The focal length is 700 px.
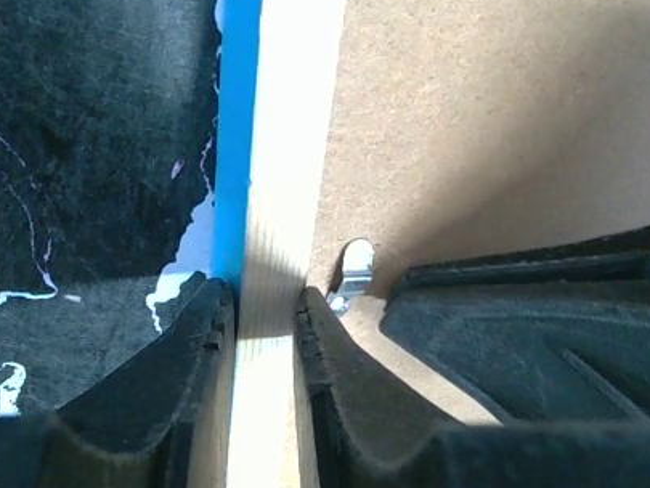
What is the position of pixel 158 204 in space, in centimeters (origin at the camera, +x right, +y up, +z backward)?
(-3.5, 0.8, -14.2)

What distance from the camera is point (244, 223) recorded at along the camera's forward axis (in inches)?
5.25

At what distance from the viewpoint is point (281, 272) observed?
0.14m

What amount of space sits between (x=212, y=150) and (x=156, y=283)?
3.4 cm

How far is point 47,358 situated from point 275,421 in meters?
0.06

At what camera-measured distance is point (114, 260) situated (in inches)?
5.72

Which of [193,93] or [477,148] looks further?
[477,148]

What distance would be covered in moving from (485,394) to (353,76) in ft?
0.26

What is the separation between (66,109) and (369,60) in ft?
0.19

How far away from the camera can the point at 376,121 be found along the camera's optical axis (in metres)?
0.14

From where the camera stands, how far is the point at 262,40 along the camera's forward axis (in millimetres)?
114

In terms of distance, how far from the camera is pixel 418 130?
14.5cm

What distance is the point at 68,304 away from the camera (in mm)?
147

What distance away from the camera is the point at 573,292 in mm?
142

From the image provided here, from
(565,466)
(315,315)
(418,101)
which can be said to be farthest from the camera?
(418,101)

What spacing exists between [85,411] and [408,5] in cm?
9.1

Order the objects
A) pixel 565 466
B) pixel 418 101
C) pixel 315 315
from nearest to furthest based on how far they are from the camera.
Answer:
pixel 565 466, pixel 315 315, pixel 418 101

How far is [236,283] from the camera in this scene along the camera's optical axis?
0.14 m

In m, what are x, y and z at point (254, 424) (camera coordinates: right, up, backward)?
(-0.017, -0.042, -0.165)

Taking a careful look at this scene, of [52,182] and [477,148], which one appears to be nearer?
[52,182]

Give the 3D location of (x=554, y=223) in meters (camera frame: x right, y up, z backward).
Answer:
(0.057, 0.005, -0.179)

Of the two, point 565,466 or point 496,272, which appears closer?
point 565,466

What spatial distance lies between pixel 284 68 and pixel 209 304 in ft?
0.15
